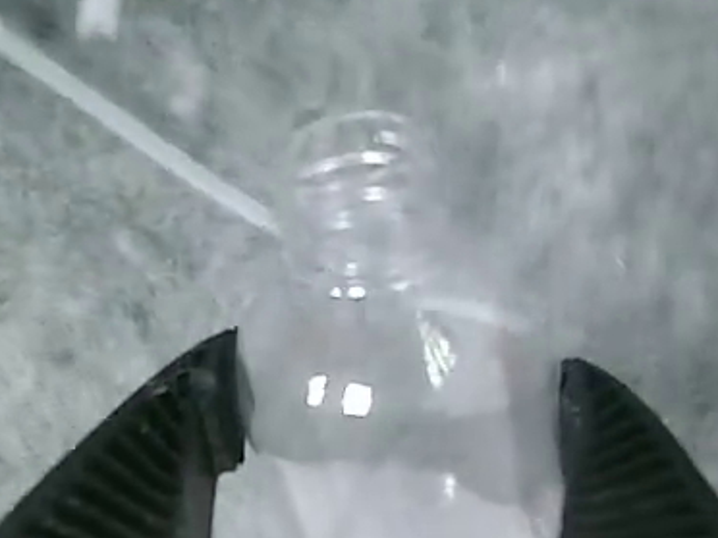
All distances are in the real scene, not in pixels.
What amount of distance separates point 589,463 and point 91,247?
0.271 ft

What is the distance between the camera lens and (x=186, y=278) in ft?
0.46

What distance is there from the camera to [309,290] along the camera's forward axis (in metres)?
0.13

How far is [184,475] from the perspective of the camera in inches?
4.14

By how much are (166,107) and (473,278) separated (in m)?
0.05

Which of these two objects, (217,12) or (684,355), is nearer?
(217,12)

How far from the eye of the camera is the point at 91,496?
99 mm

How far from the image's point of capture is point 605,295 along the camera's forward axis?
5.42 inches

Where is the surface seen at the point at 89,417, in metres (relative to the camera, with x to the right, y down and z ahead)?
(-0.047, 0.026, 0.156)

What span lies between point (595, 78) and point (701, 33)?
0.01 m

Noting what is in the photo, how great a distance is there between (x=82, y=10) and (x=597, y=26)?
0.07 meters

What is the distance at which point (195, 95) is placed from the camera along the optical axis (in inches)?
4.95

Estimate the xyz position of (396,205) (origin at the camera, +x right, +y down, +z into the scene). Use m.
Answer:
(0.005, -0.009, 0.125)

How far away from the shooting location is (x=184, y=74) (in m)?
0.12

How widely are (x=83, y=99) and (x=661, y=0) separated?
82 millimetres

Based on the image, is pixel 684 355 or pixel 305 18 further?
pixel 684 355

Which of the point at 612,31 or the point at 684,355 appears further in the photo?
the point at 684,355

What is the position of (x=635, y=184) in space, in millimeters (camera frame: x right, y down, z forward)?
(41, -13, 128)

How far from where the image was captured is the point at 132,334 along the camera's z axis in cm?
14.7

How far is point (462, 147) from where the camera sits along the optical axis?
0.13 m

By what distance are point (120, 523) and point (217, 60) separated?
0.06 m
